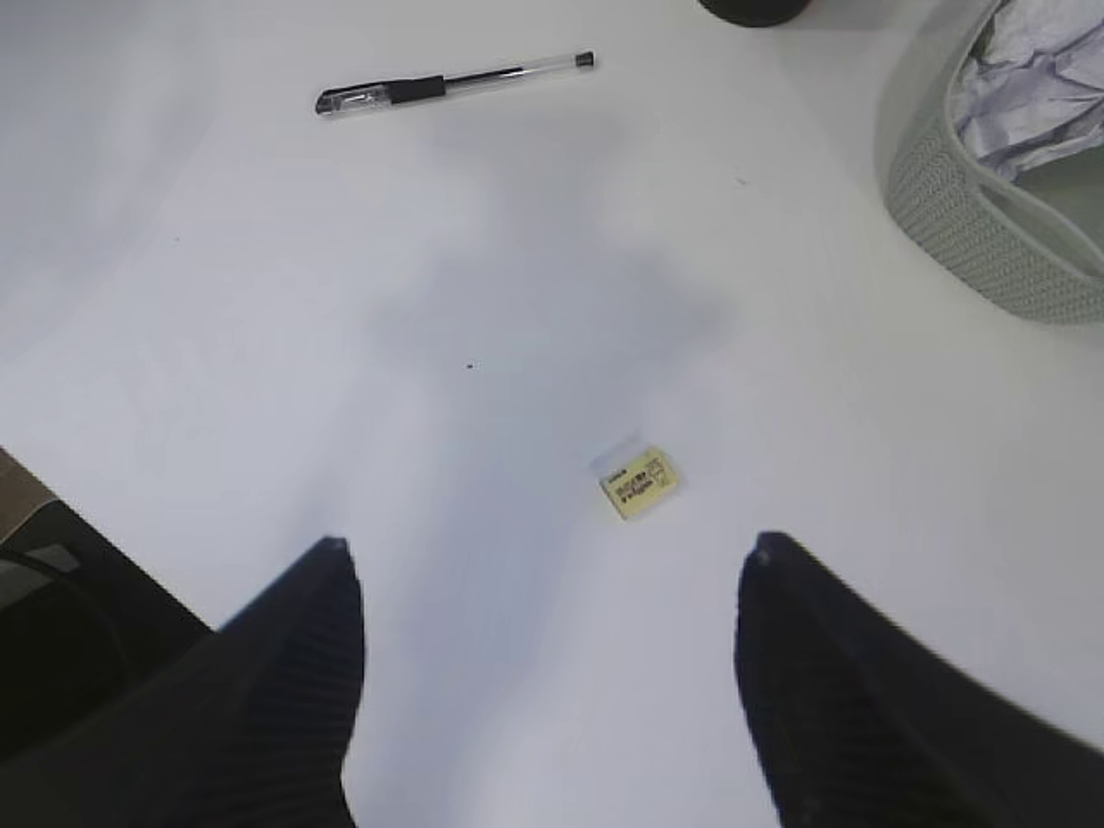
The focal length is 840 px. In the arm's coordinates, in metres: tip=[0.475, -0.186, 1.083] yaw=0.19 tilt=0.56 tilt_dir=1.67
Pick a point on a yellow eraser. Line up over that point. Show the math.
Yellow eraser: pixel (646, 482)
Spot straight below the gripper: (504, 510)
Error right in the image ≈ 0.069 m
Error up in the image ≈ 0.013 m
Image right, in the arm's axes = (cos(yaw), sin(yaw)) = (cos(0.19), sin(0.19)) = (0.982, 0.189)
Image up, in the arm's axes = (-sin(yaw), cos(yaw)) = (-0.189, 0.982)
Move = error right × image right + error up × image up = 0.069 × (0.982, 0.189) + 0.013 × (-0.189, 0.982) = (0.065, 0.026) m
Target = tip + move = (0.475, -0.186) + (0.065, 0.026) = (0.540, -0.160) m
Length of the move = √(0.065² + 0.026²) = 0.070 m
Lined up before moving (within 0.02 m)? 0.070 ≥ 0.02, so no
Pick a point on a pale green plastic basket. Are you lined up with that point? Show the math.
Pale green plastic basket: pixel (1025, 254)
Spot straight below the gripper: (504, 510)
Error right in the image ≈ 0.235 m
Error up in the image ≈ 0.114 m
Image right, in the arm's axes = (cos(yaw), sin(yaw)) = (cos(0.19), sin(0.19)) = (0.982, 0.189)
Image up, in the arm's axes = (-sin(yaw), cos(yaw)) = (-0.189, 0.982)
Move = error right × image right + error up × image up = 0.235 × (0.982, 0.189) + 0.114 × (-0.189, 0.982) = (0.209, 0.156) m
Target = tip + move = (0.475, -0.186) + (0.209, 0.156) = (0.684, -0.030) m
Length of the move = √(0.209² + 0.156²) = 0.261 m
Lined up (within 0.02 m)? 0.261 ≥ 0.02, so no
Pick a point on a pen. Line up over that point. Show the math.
Pen: pixel (382, 94)
Spot straight below the gripper: (504, 510)
Error right in the image ≈ -0.064 m
Error up in the image ≈ 0.219 m
Image right, in the arm's axes = (cos(yaw), sin(yaw)) = (cos(0.19), sin(0.19)) = (0.982, 0.189)
Image up, in the arm's axes = (-sin(yaw), cos(yaw)) = (-0.189, 0.982)
Move = error right × image right + error up × image up = -0.064 × (0.982, 0.189) + 0.219 × (-0.189, 0.982) = (-0.104, 0.203) m
Target = tip + move = (0.475, -0.186) + (-0.104, 0.203) = (0.371, 0.017) m
Length of the move = √((-0.104)² + 0.203²) = 0.228 m
Lined up before moving (within 0.02 m)? 0.228 ≥ 0.02, so no
